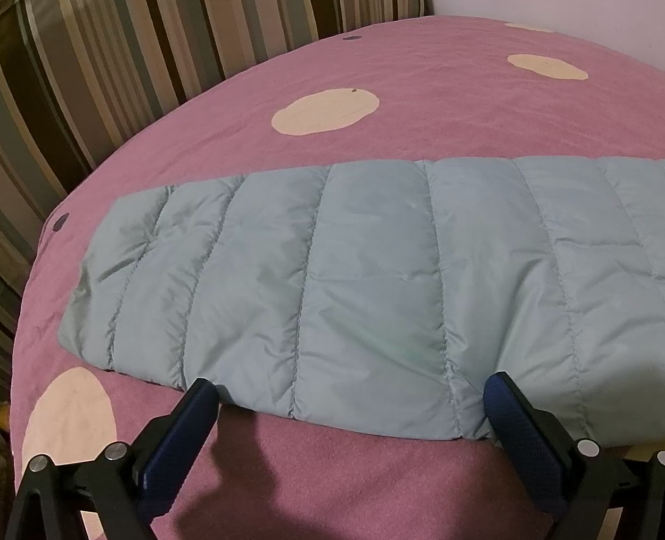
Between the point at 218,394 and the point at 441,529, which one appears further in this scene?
the point at 218,394

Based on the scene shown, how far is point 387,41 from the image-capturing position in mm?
440

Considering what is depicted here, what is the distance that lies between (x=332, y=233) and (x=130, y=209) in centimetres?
14.2

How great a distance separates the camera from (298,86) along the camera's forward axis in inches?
13.67

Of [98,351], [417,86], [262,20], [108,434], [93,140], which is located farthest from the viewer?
[262,20]

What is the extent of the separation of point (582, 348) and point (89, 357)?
224 millimetres

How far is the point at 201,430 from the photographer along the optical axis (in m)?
0.092

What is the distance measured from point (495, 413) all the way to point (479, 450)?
0.014 metres

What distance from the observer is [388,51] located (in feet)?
1.275

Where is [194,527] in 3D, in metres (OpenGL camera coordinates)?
(-0.052, -0.091, -0.082)

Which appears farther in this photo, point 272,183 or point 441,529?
point 272,183

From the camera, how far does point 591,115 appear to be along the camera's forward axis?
0.198 m

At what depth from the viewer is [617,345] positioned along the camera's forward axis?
0.080 metres

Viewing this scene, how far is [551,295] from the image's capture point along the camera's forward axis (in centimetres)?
10.2

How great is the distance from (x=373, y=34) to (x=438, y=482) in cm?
65.8

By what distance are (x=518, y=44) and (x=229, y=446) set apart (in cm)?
58.9

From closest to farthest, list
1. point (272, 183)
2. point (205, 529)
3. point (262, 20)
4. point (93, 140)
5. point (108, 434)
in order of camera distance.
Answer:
point (205, 529)
point (108, 434)
point (272, 183)
point (93, 140)
point (262, 20)

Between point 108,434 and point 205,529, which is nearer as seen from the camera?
point 205,529

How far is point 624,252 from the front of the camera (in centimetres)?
10.1

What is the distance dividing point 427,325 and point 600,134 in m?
0.232

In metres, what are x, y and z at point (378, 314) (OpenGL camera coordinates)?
(0.016, -0.016, -0.115)

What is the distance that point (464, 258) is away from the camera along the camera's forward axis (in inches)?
4.81

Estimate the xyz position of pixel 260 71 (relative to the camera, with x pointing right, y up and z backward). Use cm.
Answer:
(-12.5, 33.7, -47.1)
